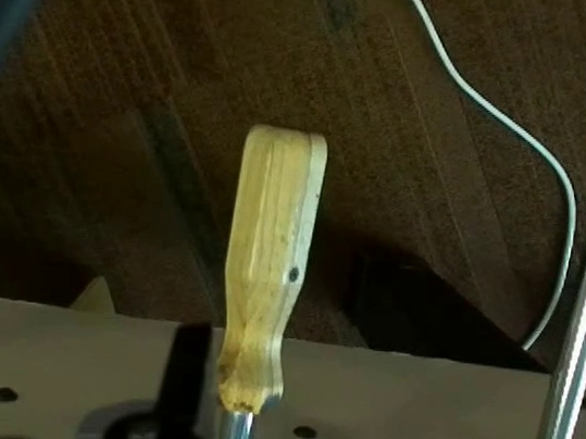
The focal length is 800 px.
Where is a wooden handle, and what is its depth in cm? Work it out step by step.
Position in the image: (283, 153)
Edges: (242, 411), (289, 130)
Apparent span = √((289 - 242)² + (411 - 130)²) = 285 px
Actual span ≈ 12.4 cm
Distance = focal length · actual span / apparent span = 800 · 12.4 / 285 = 34.8 cm
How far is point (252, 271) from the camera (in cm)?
33.8
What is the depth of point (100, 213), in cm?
118.9
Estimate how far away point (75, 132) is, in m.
1.158
